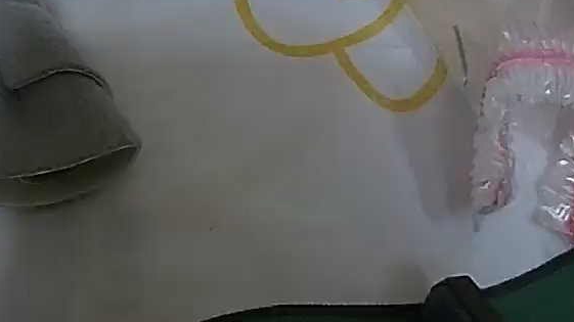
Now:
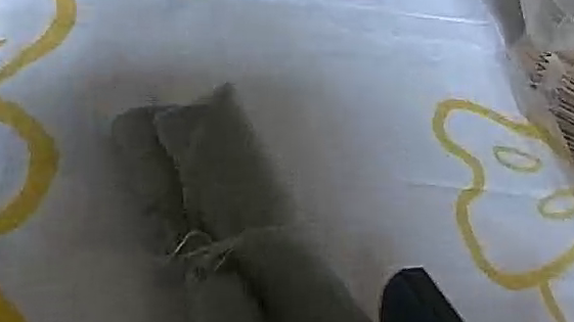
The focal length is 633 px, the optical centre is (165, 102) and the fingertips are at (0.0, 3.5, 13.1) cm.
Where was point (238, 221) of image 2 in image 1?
out of view
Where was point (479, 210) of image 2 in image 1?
out of view
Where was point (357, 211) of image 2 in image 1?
[129, 9]
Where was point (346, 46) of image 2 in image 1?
out of view
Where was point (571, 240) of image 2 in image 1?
[373, 14]
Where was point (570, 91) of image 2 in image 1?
out of view
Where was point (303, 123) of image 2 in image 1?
out of view
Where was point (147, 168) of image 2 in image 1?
out of view
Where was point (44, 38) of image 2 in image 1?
out of view
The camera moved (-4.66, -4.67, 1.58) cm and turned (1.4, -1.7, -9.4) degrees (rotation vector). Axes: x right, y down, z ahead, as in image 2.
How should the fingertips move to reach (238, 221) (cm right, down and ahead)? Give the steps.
In image 1: out of view, so can't triangulate
Estimated depth ≈ 11.6 cm
Right of the camera = (x - centre x) · depth / focal length = (238 - 165) · 11.6 / 633 = 1.3 cm
Down from the camera = (y - centre y) · depth / focal length = (221 - 102) · 11.6 / 633 = 2.2 cm
From the fingertips = (right, down, depth) - fingertips = (1.3, 2.2, 11.6) - (0.0, 3.5, 13.1) = (1.3, -1.3, -1.5) cm
If I closed now, would that point be between the fingertips? maybe
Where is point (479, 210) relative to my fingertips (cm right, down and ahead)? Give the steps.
In image 1: out of view, so can't triangulate
Estimated depth ≈ 14.6 cm
Right of the camera ≈ 8.0 cm
Down from the camera ≈ 2.8 cm
From the fingertips = (right, down, depth) - fingertips = (8.0, 2.8, 14.6) - (0.0, 3.5, 13.1) = (8.0, -0.7, 1.5) cm
If I closed now, would that point be between the fingertips? no
